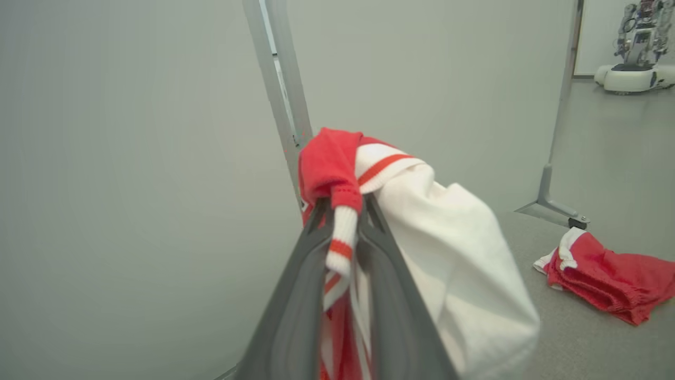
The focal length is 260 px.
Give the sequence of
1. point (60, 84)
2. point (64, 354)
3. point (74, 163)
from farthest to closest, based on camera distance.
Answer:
point (64, 354) → point (74, 163) → point (60, 84)

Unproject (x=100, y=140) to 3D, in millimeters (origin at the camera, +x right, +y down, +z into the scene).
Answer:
(-360, -63, 378)

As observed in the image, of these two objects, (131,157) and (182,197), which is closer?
(131,157)

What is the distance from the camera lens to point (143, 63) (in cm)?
36.9

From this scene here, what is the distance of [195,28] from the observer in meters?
0.381

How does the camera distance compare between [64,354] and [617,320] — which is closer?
[617,320]

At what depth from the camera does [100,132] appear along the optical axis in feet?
1.227

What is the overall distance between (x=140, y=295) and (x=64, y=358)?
0.644 ft

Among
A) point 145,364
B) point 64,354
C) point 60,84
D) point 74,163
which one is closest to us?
point 60,84

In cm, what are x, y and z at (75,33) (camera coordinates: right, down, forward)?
(-35.6, -20.1, 32.5)

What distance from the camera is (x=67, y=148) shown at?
36.0 centimetres

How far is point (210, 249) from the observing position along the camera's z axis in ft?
1.718

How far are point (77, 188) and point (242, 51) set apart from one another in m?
0.351

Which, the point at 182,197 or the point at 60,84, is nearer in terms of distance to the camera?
the point at 60,84

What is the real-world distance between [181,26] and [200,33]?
0.027 m

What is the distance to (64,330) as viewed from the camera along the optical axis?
18.19 inches

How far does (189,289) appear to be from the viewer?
549 mm

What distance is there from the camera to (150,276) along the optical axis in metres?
0.512

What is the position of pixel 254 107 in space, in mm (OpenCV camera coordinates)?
(-146, -131, 453)

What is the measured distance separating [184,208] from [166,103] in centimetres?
19.1

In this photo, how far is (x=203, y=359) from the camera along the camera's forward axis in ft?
1.984

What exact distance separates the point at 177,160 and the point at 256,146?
5.19 inches

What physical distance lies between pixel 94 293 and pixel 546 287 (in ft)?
2.729
